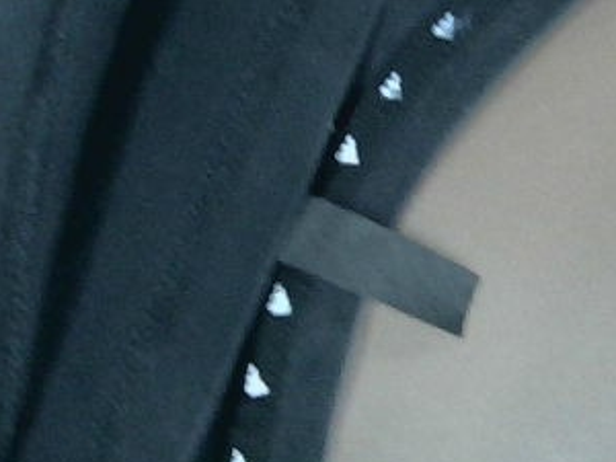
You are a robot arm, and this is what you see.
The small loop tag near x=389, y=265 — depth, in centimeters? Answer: Maybe 22.7cm.
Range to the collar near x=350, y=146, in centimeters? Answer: About 22.9cm from the camera.
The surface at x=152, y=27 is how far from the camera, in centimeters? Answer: Roughly 22.2cm.
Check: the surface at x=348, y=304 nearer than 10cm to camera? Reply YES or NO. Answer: NO.
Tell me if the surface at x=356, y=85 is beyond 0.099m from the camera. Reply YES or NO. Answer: YES.
